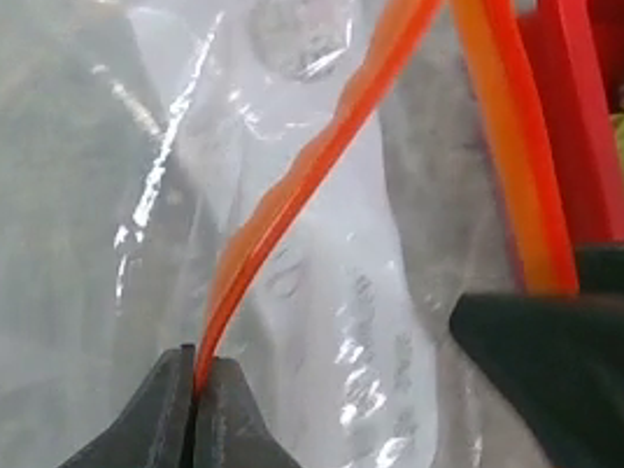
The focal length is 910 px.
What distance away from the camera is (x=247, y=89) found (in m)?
0.355

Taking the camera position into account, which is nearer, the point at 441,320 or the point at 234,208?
the point at 234,208

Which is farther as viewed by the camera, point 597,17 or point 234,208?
point 597,17

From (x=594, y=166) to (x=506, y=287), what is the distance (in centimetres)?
9.5

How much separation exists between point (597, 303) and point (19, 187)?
0.201 metres

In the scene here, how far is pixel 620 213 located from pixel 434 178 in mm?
85

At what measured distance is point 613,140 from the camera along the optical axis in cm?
33.9

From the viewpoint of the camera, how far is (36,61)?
0.315 meters

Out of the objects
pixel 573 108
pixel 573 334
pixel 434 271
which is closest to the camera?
pixel 573 334

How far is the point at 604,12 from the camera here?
1.330ft

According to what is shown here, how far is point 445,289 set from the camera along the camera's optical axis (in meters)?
0.400

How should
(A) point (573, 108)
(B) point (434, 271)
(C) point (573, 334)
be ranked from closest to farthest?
(C) point (573, 334)
(A) point (573, 108)
(B) point (434, 271)

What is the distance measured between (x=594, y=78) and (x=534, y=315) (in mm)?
162

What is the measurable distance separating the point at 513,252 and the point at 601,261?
0.614ft

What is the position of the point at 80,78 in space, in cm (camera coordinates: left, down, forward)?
(8.3, -5.6, 32.2)

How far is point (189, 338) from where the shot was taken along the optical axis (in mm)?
341

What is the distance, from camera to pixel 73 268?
320 millimetres

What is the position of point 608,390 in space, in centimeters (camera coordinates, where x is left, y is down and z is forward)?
(-6.1, 3.2, 19.2)

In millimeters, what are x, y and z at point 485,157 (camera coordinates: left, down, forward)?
(-76, -34, 411)

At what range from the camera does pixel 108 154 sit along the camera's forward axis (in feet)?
1.071

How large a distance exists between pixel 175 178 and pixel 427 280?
0.121 meters

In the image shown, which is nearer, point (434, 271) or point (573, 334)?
point (573, 334)

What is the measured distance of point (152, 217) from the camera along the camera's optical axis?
335 millimetres
